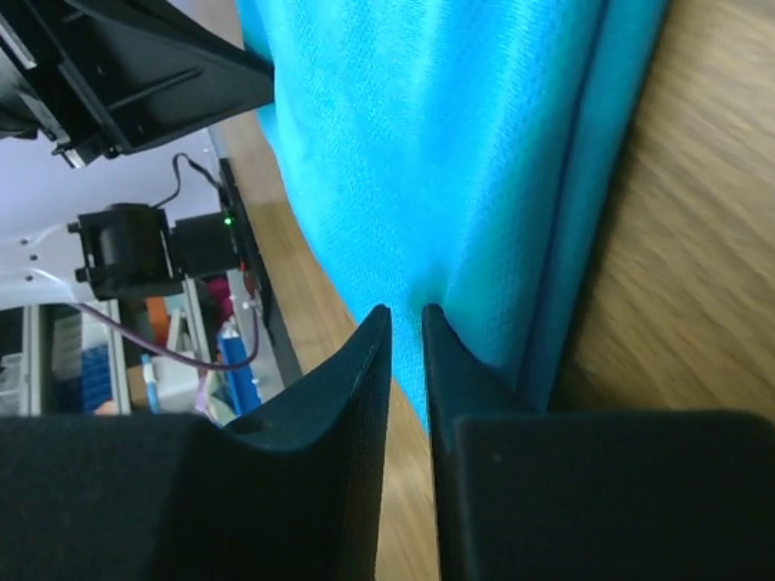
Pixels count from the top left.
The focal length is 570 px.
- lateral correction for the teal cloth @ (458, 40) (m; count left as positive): -0.011
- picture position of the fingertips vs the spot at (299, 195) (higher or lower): lower
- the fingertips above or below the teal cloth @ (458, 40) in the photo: below
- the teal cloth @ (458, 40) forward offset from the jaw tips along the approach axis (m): 0.010
